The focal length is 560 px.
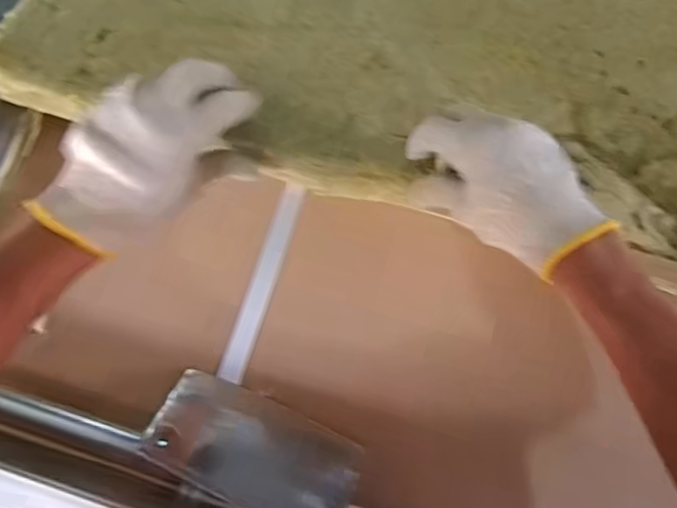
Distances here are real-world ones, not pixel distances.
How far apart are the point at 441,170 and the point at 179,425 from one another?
0.314 meters

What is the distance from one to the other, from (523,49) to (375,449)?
1.333 feet

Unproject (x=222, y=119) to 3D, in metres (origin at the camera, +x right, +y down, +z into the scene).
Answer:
(-0.082, -0.099, 0.416)

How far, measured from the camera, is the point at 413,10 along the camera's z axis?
0.508 metres

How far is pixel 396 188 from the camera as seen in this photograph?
46.3 centimetres

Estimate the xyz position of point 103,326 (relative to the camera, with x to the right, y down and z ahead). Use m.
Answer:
(-0.240, 0.071, 0.645)

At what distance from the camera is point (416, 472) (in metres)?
0.548

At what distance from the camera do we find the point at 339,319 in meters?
0.584

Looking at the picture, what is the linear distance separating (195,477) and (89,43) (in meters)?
0.383

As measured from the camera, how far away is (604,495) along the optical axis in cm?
47.3

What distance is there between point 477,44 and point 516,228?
0.229m

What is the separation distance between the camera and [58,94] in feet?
1.641

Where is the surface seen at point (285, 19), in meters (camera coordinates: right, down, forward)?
(-0.048, -0.219, 0.514)

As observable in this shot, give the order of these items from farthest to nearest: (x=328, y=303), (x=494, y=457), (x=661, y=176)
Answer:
(x=328, y=303)
(x=494, y=457)
(x=661, y=176)

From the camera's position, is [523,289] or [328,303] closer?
[523,289]

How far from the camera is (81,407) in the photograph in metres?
0.652

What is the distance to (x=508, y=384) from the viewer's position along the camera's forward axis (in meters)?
0.526

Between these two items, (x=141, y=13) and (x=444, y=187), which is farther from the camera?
(x=141, y=13)

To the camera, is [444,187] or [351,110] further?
[351,110]

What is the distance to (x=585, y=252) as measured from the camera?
0.335 metres

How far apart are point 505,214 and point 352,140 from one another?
155 mm

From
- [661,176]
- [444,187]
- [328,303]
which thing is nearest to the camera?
[444,187]

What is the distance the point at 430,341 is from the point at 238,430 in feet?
0.625
